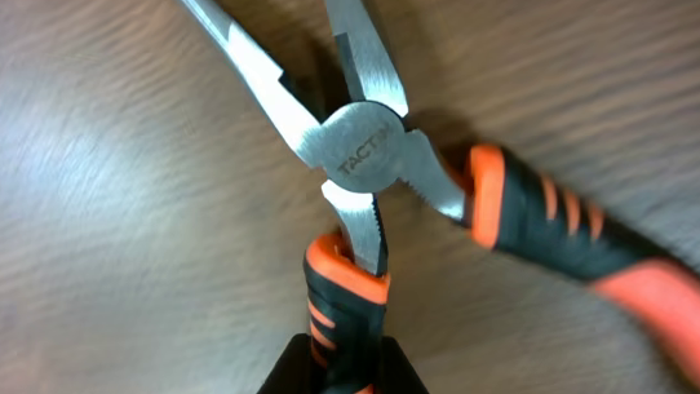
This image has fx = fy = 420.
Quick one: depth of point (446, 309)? Around 9.5 centimetres
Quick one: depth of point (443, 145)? Around 8.5 centimetres
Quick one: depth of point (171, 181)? Around 9.2 centimetres
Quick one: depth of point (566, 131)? Around 8.3 centimetres
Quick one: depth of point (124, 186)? Around 9.4 centimetres
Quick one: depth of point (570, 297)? Around 9.1 centimetres
